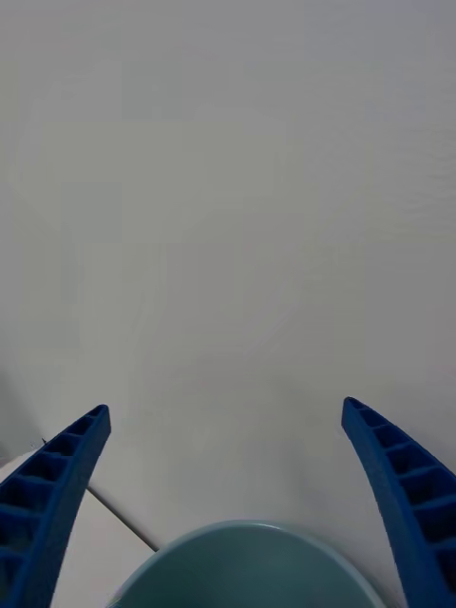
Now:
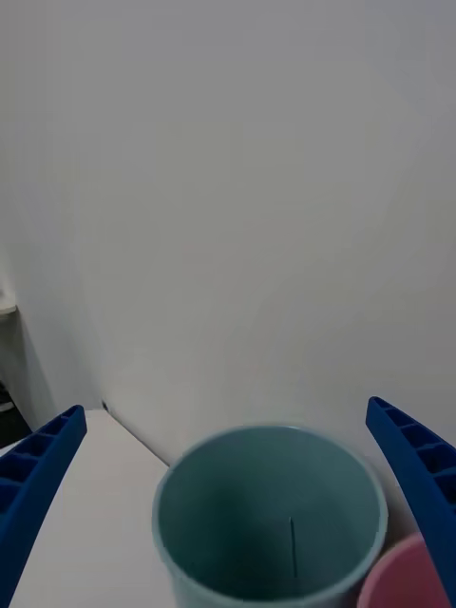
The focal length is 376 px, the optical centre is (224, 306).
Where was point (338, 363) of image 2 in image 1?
[322, 446]
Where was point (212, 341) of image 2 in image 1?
[150, 394]
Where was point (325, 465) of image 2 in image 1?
[313, 576]
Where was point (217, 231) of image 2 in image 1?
[134, 256]
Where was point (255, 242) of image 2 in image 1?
[187, 274]
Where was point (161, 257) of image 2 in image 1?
[73, 286]
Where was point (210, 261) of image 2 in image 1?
[132, 296]
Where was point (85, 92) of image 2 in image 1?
out of view
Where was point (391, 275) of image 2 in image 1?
[402, 338]
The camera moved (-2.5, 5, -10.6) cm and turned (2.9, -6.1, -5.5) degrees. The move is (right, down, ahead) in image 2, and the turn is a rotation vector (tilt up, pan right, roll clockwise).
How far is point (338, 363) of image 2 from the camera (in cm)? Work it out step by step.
Same point in image 1: (322, 446)
Lens distortion: small
Without the rotation = (322, 446) rotated by (-2.9, 6.1, 5.5) degrees = (353, 484)
Shift in y = 484 − 363 = 121 px
Pixels from centre = 484 − 306 = 178 px
Depth = (focal length × move down − pixels from centre × move ahead) ÷ shift = (376 × 5 − 178 × (-10.6)) ÷ 121 = (1880 − (-1886.8)) ÷ 121 = 3766.8 ÷ 121 = 31.1 cm
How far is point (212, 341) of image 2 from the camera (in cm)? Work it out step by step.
Same point in image 1: (150, 394)
Lens distortion: small
Without the rotation = (150, 394) rotated by (-2.9, 6.1, 5.5) degrees = (181, 407)
Shift in y = 407 − 341 = 66 px
Pixels from centre = 407 − 306 = 101 px
Depth = (focal length × move down − pixels from centre × move ahead) ÷ shift = (376 × 5 − 101 × (-10.6)) ÷ 66 = (1880 − (-1070.6)) ÷ 66 = 2950.6 ÷ 66 = 44.7 cm
